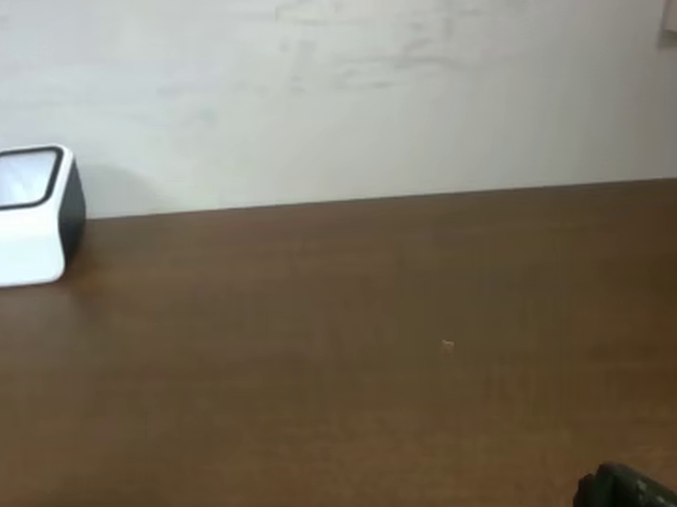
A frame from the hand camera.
[request] Who is nearer to the camera, point (382,483) or point (151,88)? Reply in plain English.
[reply] Of point (382,483) and point (151,88), the camera is closer to point (382,483).
[request] Quick one: depth of point (56,298)? Roughly is fine. Reply in plain English.
[reply] The camera depth at point (56,298) is 19 in.
[request] What is the distance between the camera and point (356,69)? Roughly is fine. Reply in plain English.
[reply] In camera coordinates, point (356,69) has a depth of 23 in.
[request] what is distance of point (393,500) to the camera
Roughly is fine. Reply in plain English.
[reply] Along the camera's viewing axis, point (393,500) is 12 in out.
[request] What's the range from the camera to point (201,361)? Roughly is fine. Reply in plain English.
[reply] Along the camera's viewing axis, point (201,361) is 16 in out.
[request] How far away does point (523,351) sit from the point where this was shot? Roughly is fine. Reply in plain English.
[reply] From the viewpoint of this photo, point (523,351) is 16 in away.
[request] Checking: how far is point (56,298) from point (151,88)? Roughly is fine. Reply in plain English.
[reply] Point (56,298) and point (151,88) are 9 in apart.
[request] What's the spatial distance between point (201,361) and point (523,351)? Roughly is fine. Reply in plain English.
[reply] Measured point to point, point (201,361) and point (523,351) are 8 in apart.
